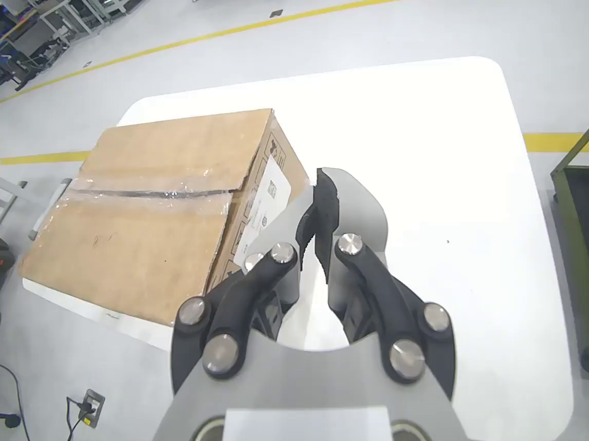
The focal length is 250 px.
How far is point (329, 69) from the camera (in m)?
1.60
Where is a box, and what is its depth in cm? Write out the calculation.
Location: (163, 211)
Edges: (90, 301), (243, 112)
Size in pixels = sqrt((243 - 90)^2 + (301 - 112)^2) = 243 px
Physical size ≈ 25.5 cm
Distance from the camera = focal length * physical size / size in pixels = 250 * 25.5 / 243 = 26.2 cm
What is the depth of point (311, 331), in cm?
30.1
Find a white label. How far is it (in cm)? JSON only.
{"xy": [346, 437], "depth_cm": 4.3}
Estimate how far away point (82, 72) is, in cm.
295.2
